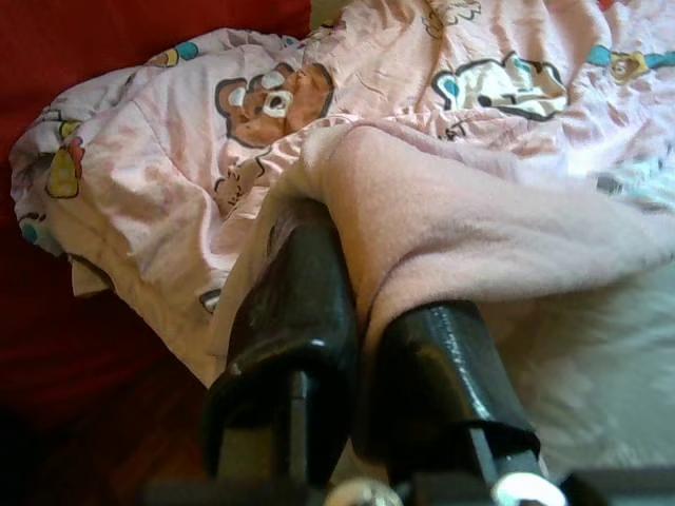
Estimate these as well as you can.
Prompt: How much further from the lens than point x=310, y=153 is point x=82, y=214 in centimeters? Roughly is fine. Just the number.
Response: 44

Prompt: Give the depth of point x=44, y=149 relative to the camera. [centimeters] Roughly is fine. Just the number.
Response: 58

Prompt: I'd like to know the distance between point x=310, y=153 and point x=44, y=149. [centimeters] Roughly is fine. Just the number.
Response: 65

